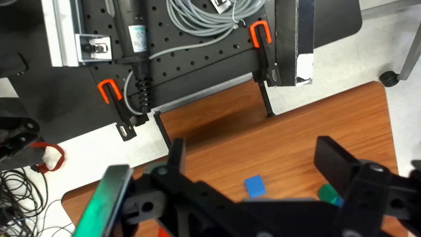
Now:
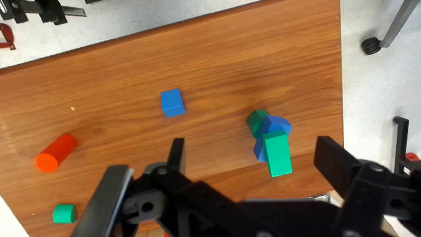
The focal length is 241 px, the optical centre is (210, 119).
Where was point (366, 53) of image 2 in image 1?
[385, 86]
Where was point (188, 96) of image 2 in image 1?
[267, 180]
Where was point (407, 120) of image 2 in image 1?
out of view
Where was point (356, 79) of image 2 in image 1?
hidden
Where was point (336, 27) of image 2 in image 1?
[386, 114]
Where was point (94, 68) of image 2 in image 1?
[192, 168]
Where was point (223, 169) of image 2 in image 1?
hidden
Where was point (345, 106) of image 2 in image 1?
hidden
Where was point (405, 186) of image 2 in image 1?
on the gripper
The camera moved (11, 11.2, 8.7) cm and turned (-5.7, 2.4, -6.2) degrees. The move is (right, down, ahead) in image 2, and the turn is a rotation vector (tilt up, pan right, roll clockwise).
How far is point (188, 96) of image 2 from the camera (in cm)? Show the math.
Match in image 1: (267, 180)
Lens distortion: small
Corrected for the turn = (267, 180) rotated by (5.7, -2.4, 6.2) degrees = (250, 160)
Shift in y = 160 - 96 = 64 px
Pixels from centre = 160 - 119 = 41 px
Depth = (focal length * move down - pixels from centre * move ahead) / shift = (241 * 11.2 - 41 * 8.7) / 64 = (2699.2 - 356.7) / 64 = 2342.5 / 64 = 36.6 cm
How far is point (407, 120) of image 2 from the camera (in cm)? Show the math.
Match in image 1: out of view, so can't triangulate
Depth by eye ≈ 125.5 cm
